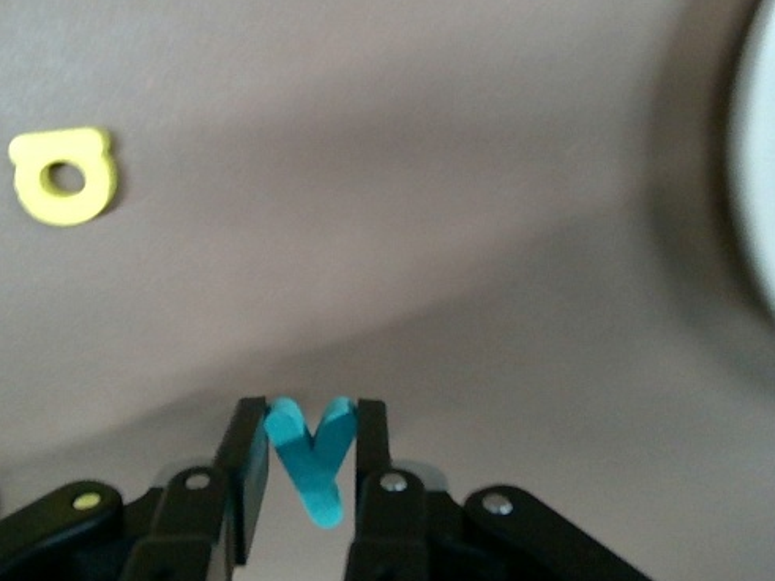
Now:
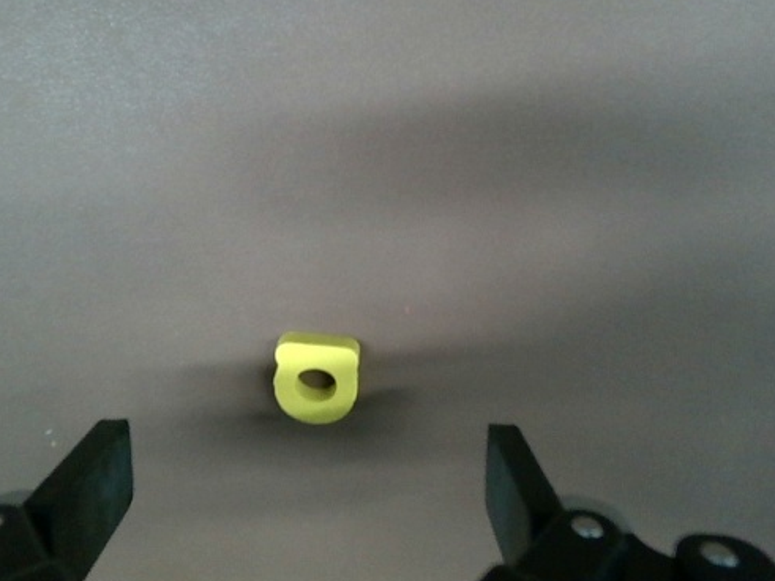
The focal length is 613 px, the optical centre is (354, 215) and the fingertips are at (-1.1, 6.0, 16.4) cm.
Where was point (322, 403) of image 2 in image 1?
[68, 200]
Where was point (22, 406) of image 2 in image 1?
out of view
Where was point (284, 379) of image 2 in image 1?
[24, 178]
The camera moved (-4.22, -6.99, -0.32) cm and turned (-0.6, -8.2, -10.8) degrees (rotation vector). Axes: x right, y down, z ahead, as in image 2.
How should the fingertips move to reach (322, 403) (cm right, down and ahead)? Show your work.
Same point in image 1: (68, 200)
Lens distortion: small
With the camera's turn undone = (68, 200) rotated by (0.6, 8.2, 10.8) degrees = (176, 152)
Shift in y = 152 − 403 = -251 px
Pixels from centre = 152 − 215 = -63 px
Depth = (focal length × move down − pixels from centre × move ahead) ÷ shift = (613 × (-6.99) − (-63) × (-0.32)) ÷ (-251) = (-4284.87 − 20.16) ÷ (-251) = -4305.03 ÷ (-251) = 17.2 cm
Right of the camera = (x − centre x) × depth ÷ focal length = (322 − 354) × 17.2 ÷ 613 = -0.9 cm
Down from the camera = (y − centre y) × depth ÷ focal length = (403 − 215) × 17.2 ÷ 613 = 5.3 cm
Offset = (right, down, depth) − fingertips = (-0.9, 5.3, 17.2) − (-1.1, 6.0, 16.4) = (0.2, -0.7, 0.8) cm
Between the fingers? maybe
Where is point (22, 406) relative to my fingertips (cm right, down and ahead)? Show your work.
Same point in image 1: out of view, so can't triangulate
Estimated depth ≈ 19.1 cm
Right of the camera = (x − centre x) × depth ÷ focal length = (22 − 354) × 19.1 ÷ 613 = -10.3 cm
Down from the camera = (y − centre y) × depth ÷ focal length = (406 − 215) × 19.1 ÷ 613 = 6.0 cm
Offset = (right, down, depth) − fingertips = (-10.3, 6.0, 19.1) − (-1.1, 6.0, 16.4) = (-9.2, 0.0, 2.7) cm
Between the fingers? no
